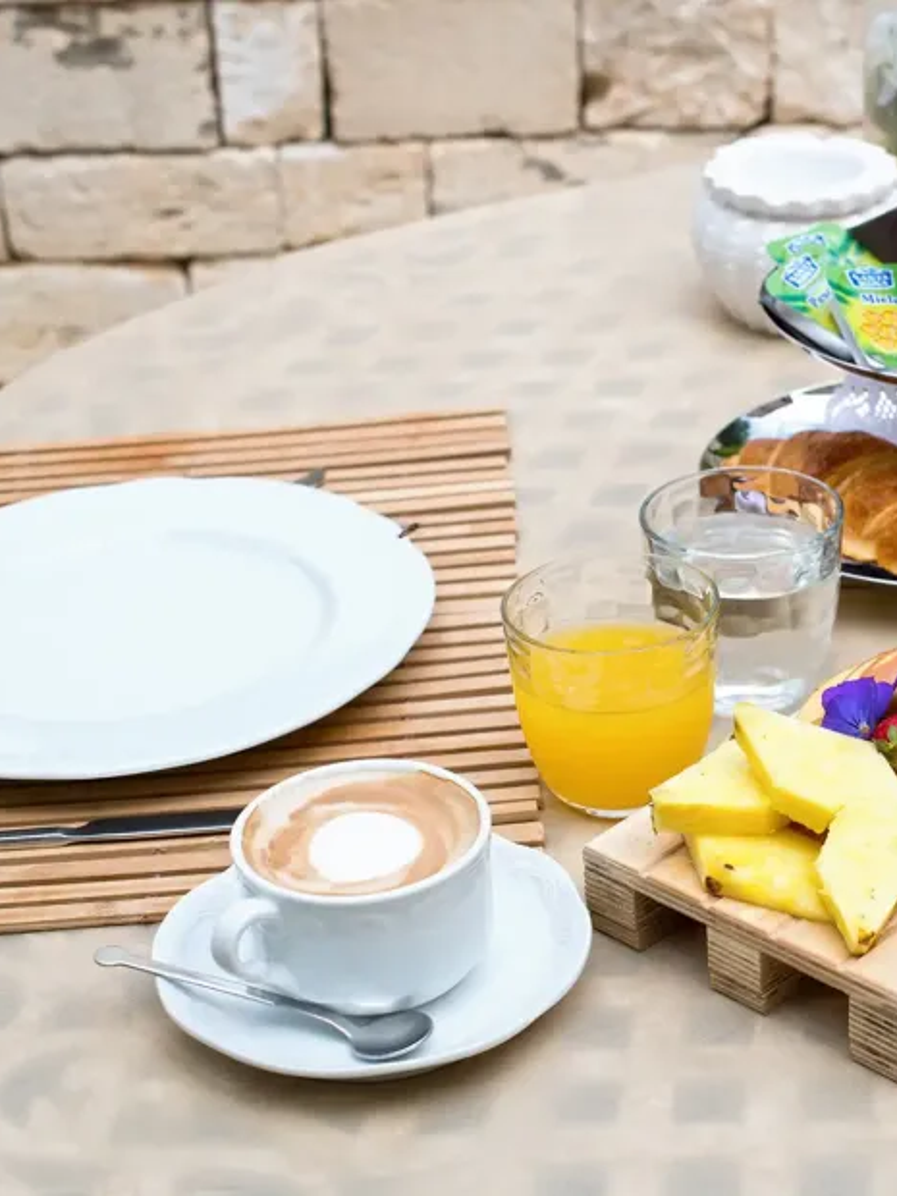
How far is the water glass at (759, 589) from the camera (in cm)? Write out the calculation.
Opposite edges: (730, 467), (730, 714)
Actual size: about 10.2 cm
Apparent size = 714 - 467 = 247 px
Focal length: about 3210 px
Depth = focal length * actual size / apparent size = 3210 * 10.2 / 247 = 132.6 cm
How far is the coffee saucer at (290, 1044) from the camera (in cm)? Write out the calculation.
Opposite edges: (154, 989), (591, 934)
Actual size: about 15.9 cm
Apparent size = sqrt((591 - 154)^2 + (989 - 934)^2) = 440 px
Depth = focal length * actual size / apparent size = 3210 * 15.9 / 440 = 116.0 cm
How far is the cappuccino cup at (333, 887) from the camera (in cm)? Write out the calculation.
Opposite edges: (211, 934), (489, 934)
Actual size: about 9.9 cm
Apparent size = 489 - 211 = 278 px
Depth = focal length * actual size / apparent size = 3210 * 9.9 / 278 = 114.3 cm
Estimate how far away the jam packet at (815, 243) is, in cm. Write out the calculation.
Opposite edges: (766, 247), (851, 237)
Actual size: about 3.8 cm
Apparent size = sqrt((851 - 766)^2 + (247 - 237)^2) = 86 px
Depth = focal length * actual size / apparent size = 3210 * 3.8 / 86 = 141.8 cm
